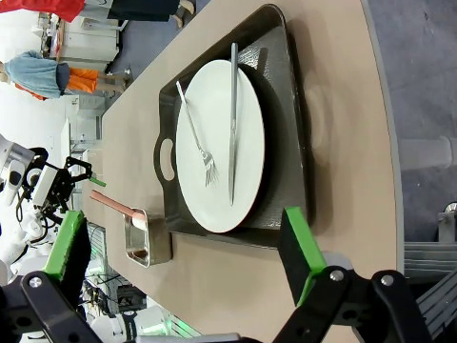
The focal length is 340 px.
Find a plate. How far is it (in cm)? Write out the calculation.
Position in the image: (221, 144)
Edges: (215, 232), (224, 61)
Size in pixels = √((224 - 215)² + (232 - 61)²) = 171 px
True size ≈ 25.4 cm
Distance from the camera = focal length · true size / size in pixels = 340 · 25.4 / 171 = 50.5 cm
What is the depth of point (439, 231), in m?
0.87
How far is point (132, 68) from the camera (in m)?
3.65
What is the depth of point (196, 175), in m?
0.58
